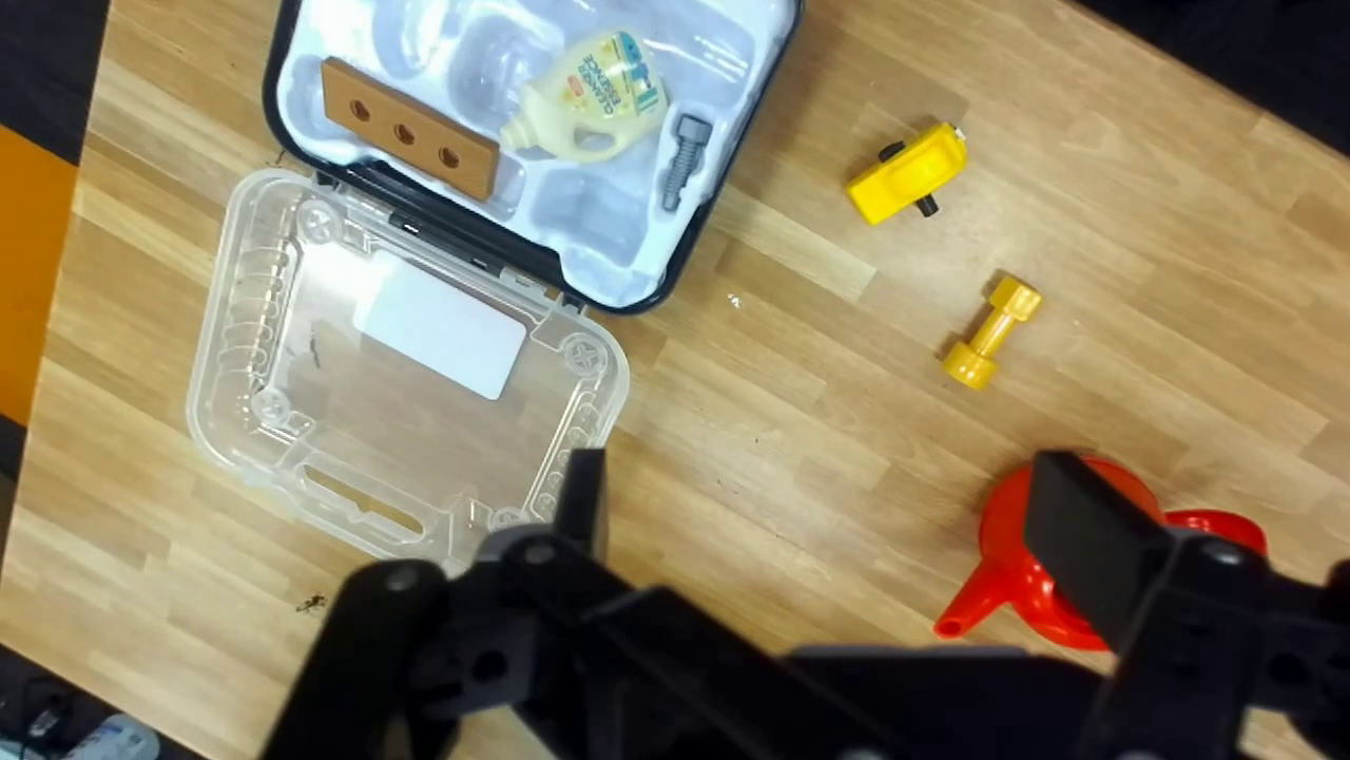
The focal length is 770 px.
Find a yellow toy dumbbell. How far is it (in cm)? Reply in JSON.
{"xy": [1015, 299], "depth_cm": 46.2}
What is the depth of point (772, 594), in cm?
58.2
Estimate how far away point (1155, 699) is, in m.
0.078
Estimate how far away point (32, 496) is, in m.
0.713
